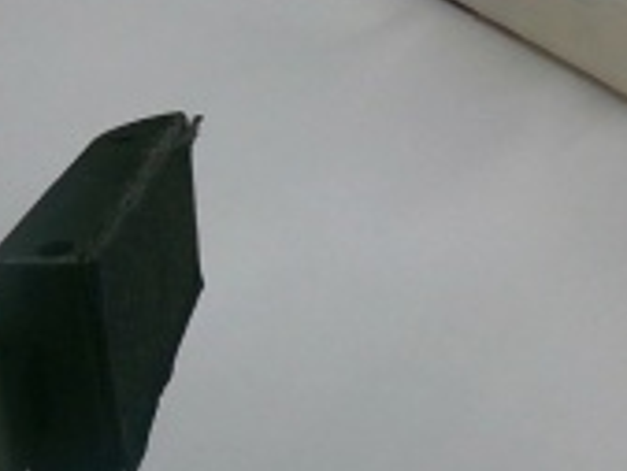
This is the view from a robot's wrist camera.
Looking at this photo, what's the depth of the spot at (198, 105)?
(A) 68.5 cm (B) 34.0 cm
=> B
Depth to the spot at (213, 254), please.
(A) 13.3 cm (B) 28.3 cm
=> B
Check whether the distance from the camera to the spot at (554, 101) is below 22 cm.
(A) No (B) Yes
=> A
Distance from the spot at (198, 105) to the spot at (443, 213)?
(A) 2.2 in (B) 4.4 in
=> B
